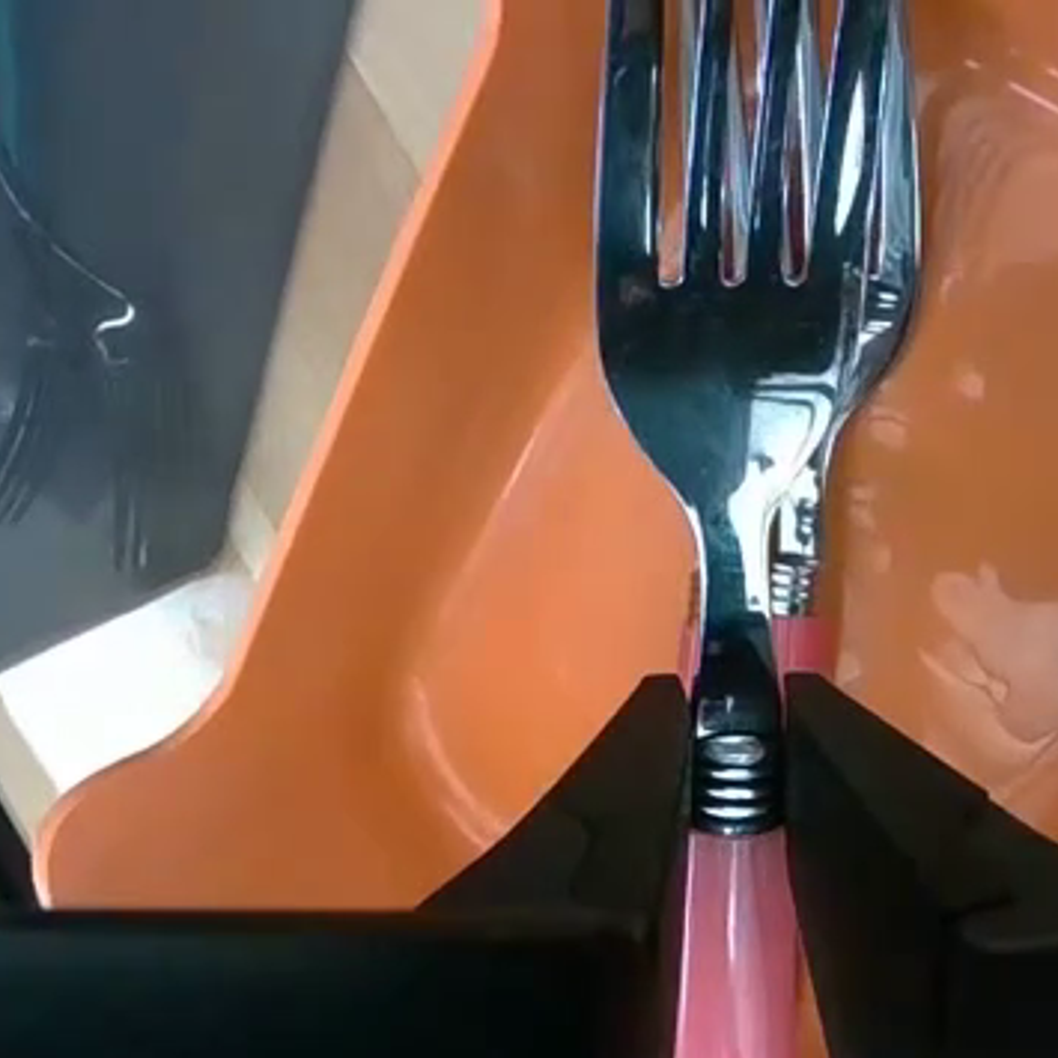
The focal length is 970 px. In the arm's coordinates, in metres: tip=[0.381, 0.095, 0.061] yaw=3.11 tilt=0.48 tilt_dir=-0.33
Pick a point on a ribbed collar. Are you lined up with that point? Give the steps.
Ribbed collar: at (725, 767)
Going straight down, the gripper lands at: (858, 590)
Offset right in the picture ≈ 0.005 m (measured in the arm's xy plane; from this camera angle, the point appears left of the landing spot)
Offset up in the picture ≈ -0.001 m
Picture right, in the arm's axes = (cos(yaw), sin(yaw)) = (cos(3.11), sin(3.11)) = (-1.000, 0.032)
Picture up, in the arm's axes = (-sin(yaw), cos(yaw)) = (-0.032, -1.000)
Move = offset right × picture right + offset up × picture up = 0.005 × (-1.000, 0.032) + (-0.001) × (-0.032, -1.000) = (-0.005, 0.001) m
New position = tip + move = (0.381, 0.095) + (-0.005, 0.001) = (0.376, 0.096) m
Length of the move = √((-0.005)² + 0.001²) = 0.005 m
Lined up (within 0.02 m)? 0.005 < 0.02, so yes
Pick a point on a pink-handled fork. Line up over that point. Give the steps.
Pink-handled fork: at (752, 329)
Going straight down, the gripper lands at: (858, 590)
Offset right in the picture ≈ 0.003 m
Offset up in the picture ≈ 0.042 m
Picture right, in the arm's axes = (cos(yaw), sin(yaw)) = (cos(3.11), sin(3.11)) = (-1.000, 0.032)
Picture up, in the arm's axes = (-sin(yaw), cos(yaw)) = (-0.032, -1.000)
Move = offset right × picture right + offset up × picture up = 0.003 × (-1.000, 0.032) + 0.042 × (-0.032, -1.000) = (-0.004, -0.042) m
New position = tip + move = (0.381, 0.095) + (-0.004, -0.042) = (0.377, 0.053) m
Length of the move = √((-0.004)² + (-0.042)²) = 0.042 m
Lined up before moving (within 0.02 m)? 0.042 ≥ 0.02, so no
